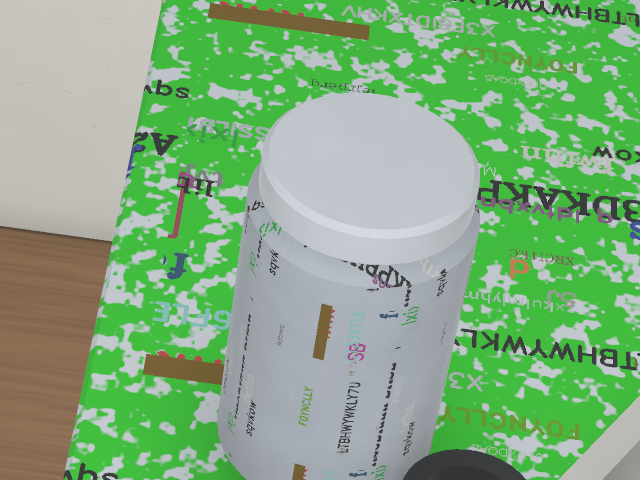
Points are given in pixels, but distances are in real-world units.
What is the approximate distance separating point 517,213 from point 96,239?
4.206 ft

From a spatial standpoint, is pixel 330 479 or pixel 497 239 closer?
pixel 330 479

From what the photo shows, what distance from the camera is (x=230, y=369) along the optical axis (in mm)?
805

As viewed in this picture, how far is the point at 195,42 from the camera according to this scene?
1000 mm

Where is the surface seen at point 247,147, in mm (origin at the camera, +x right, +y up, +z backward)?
(-29, 37, -955)

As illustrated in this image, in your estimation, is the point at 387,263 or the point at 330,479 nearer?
the point at 387,263

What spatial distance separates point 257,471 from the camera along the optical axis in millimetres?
811

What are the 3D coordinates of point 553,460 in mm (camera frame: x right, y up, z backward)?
(83, -78, -850)

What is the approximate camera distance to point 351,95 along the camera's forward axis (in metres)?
0.777

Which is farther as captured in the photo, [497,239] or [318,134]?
[497,239]

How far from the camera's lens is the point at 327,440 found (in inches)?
31.05

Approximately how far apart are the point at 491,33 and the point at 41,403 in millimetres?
1081

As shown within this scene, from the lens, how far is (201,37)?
1003 millimetres

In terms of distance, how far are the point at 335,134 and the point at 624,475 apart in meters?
0.142

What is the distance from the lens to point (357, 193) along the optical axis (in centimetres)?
74.2

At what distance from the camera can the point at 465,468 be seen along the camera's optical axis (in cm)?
81.8
